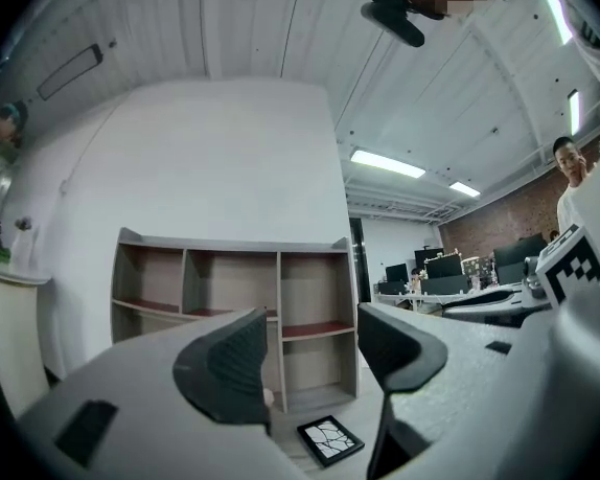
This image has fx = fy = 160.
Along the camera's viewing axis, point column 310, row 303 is 621 millimetres out.
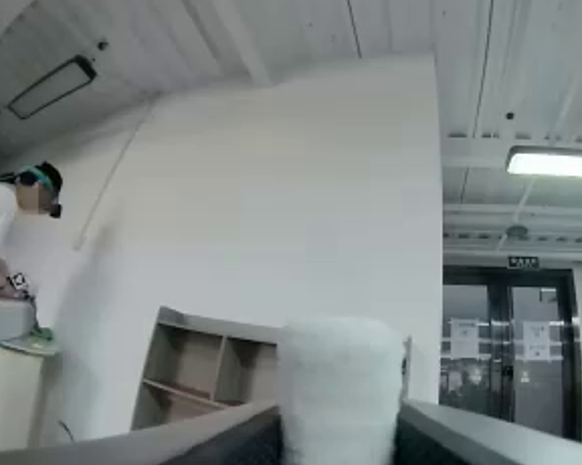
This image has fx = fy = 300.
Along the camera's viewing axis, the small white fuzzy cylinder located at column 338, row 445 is 84 millimetres out.
